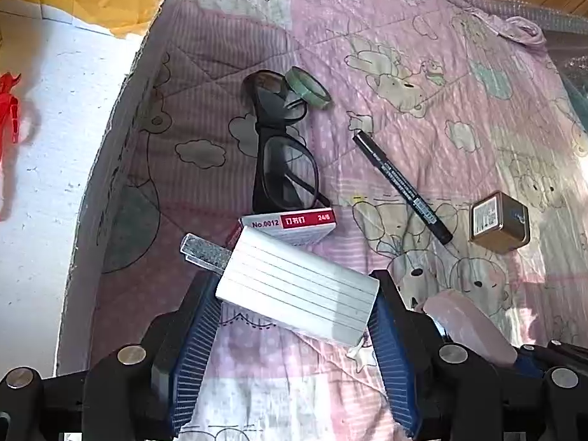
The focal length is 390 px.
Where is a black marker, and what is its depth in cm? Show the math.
Location: (401, 185)
Edge pixels: (356, 132), (450, 242)
Span in the image = sqrt((450 - 356)^2 + (242 - 132)^2) = 145 px
Real span ≈ 13.8 cm
Distance from the camera = focal length * real span / span in the image = 390 * 13.8 / 145 = 37.1 cm
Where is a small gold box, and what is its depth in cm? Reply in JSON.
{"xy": [499, 220], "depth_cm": 34.8}
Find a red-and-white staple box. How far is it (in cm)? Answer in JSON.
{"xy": [292, 226], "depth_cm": 25.9}
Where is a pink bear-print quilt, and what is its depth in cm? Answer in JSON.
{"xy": [419, 53], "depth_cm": 49.5}
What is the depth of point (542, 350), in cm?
16.7
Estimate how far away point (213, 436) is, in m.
0.21
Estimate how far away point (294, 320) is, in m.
0.10
